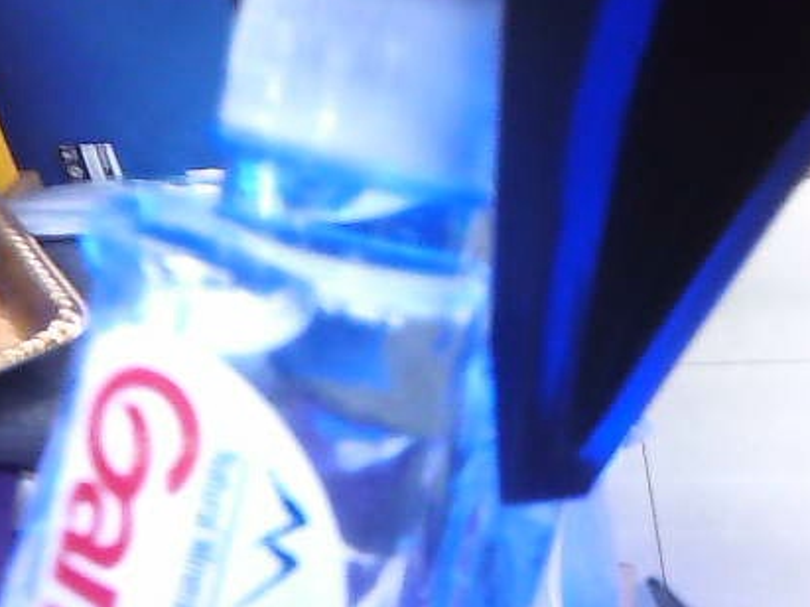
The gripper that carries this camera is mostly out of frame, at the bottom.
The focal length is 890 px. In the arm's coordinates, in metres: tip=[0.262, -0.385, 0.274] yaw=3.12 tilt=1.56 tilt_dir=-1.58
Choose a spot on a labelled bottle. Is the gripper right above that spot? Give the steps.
Labelled bottle: pixel (261, 470)
Where the gripper would land: (287, 591)
Gap right in the picture ≈ 0.007 m (measured in the arm's xy plane; from this camera angle, the point appears left of the landing spot)
Gap up in the picture ≈ -0.012 m (measured in the arm's xy plane; from this camera angle, the point appears above the landing spot)
Picture right, in the arm's axes = (cos(yaw), sin(yaw)) = (cos(3.12), sin(3.12)) = (-1.000, 0.022)
Picture up, in the arm's axes = (-sin(yaw), cos(yaw)) = (-0.022, -1.000)
Move = gap right · picture right + gap up · picture up = 0.007 · (-1.000, 0.022) + (-0.012) · (-0.022, -1.000) = (-0.007, 0.012) m
Target = tip + move = (0.262, -0.385) + (-0.007, 0.012) = (0.255, -0.373) m
Length of the move = √((-0.007)² + 0.012²) = 0.014 m
Lined up (within 0.02 m)? 0.014 < 0.02, so yes
